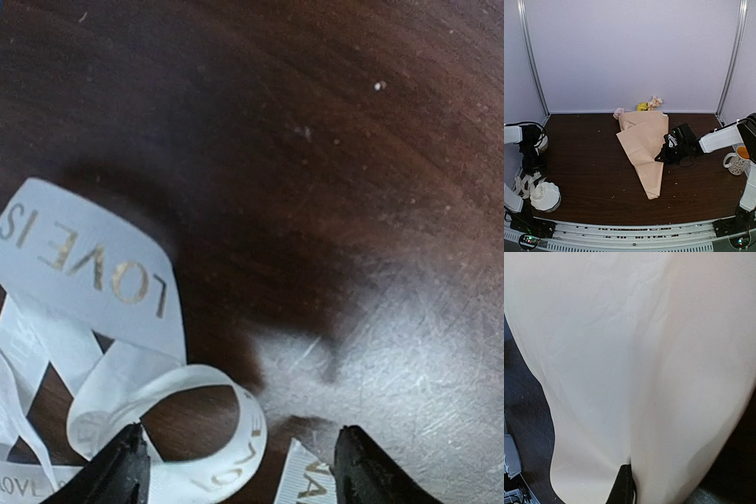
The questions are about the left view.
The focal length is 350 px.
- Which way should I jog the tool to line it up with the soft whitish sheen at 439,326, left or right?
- Right
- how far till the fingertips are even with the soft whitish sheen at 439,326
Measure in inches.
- 0.6in
